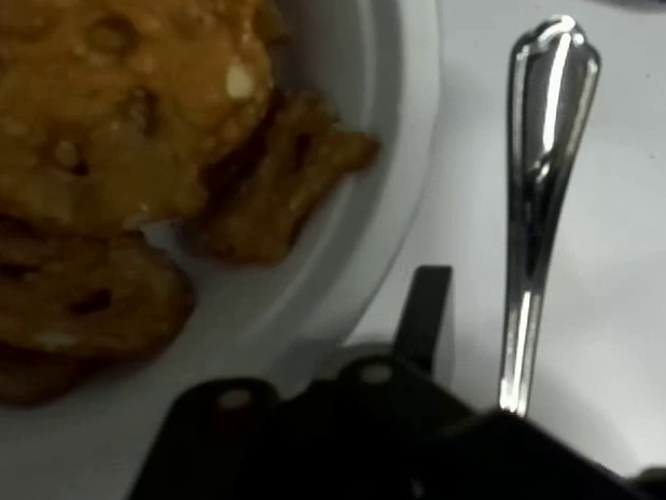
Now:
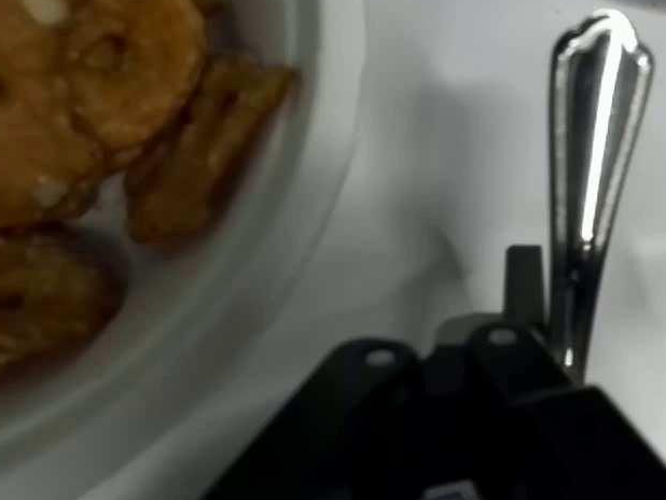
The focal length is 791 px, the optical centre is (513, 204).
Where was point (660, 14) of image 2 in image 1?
[628, 14]
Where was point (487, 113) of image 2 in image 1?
[469, 98]
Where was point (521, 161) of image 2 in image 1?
[498, 143]
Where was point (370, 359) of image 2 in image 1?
on the gripper
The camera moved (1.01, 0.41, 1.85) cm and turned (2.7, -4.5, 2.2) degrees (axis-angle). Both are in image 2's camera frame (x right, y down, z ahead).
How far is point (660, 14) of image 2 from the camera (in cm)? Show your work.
Same point in image 1: (628, 14)
Lens distortion: small
Without the rotation = (628, 14) rotated by (-2.7, 4.5, -2.2) degrees = (684, 45)
Disparity in y = 45 − 14 = 31 px
Pixels from centre = 45 − 204 = -159 px
Depth = (focal length × move down − pixels from centre × move ahead) ÷ disparity = (791 × 0.41 − (-159) × 1.85) ÷ 31 = (324.31 − (-294.15)) ÷ 31 = 618.46 ÷ 31 = 20.0 cm
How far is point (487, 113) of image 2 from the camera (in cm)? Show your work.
Same point in image 1: (469, 98)
Lens distortion: small
Without the rotation = (469, 98) rotated by (-2.7, 4.5, -2.2) degrees = (528, 136)
Disparity in x = 528 − 487 = 41 px
Pixels from centre = 528 − 513 = 15 px
Depth = (focal length × move right − pixels from centre × move ahead) ÷ disparity = (791 × 1.01 − 15 × 1.85) ÷ 41 = (798.91 − 27.75) ÷ 41 = 771.16 ÷ 41 = 18.8 cm
